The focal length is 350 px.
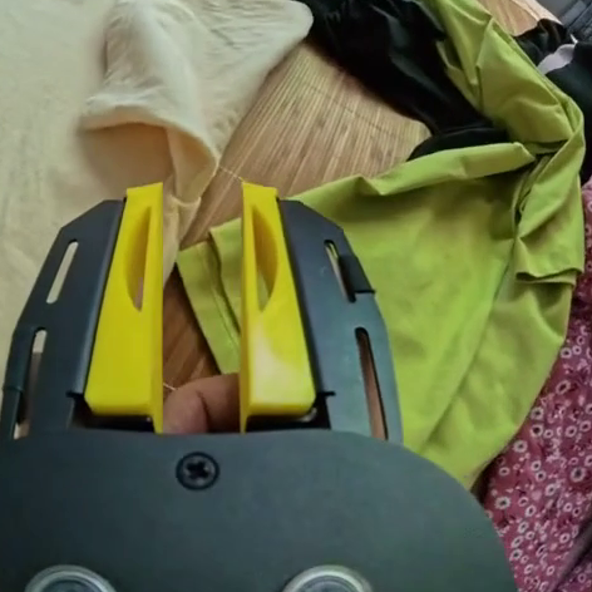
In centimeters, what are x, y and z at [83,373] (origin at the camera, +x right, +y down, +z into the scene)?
(-4.1, 1.7, 6.2)

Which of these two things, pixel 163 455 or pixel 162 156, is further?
pixel 162 156

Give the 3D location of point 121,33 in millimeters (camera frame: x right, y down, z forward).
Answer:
(-133, -207, 202)

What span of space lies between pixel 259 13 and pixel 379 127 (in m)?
0.158

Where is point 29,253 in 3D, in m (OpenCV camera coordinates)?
(-0.148, -0.017, 0.160)

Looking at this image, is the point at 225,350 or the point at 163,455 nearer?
the point at 163,455

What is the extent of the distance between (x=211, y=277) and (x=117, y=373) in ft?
0.447

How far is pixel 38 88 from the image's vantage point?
0.172 meters

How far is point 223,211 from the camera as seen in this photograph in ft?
0.711

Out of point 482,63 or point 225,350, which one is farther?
point 482,63

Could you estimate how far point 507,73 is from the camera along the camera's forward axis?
28.8 centimetres

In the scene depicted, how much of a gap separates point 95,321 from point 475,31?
45.2 centimetres

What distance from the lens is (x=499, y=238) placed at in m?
0.297

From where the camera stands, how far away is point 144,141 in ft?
0.655

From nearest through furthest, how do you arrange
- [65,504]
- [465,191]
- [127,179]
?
[65,504]
[127,179]
[465,191]

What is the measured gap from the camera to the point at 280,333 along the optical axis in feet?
0.254

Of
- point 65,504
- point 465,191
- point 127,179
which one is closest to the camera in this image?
point 65,504

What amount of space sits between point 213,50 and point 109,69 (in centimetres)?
8.8

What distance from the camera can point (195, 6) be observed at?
0.782ft

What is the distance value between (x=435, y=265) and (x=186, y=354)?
184 millimetres

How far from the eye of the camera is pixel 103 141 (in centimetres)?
18.8

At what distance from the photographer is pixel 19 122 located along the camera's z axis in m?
0.164

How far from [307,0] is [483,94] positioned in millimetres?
212
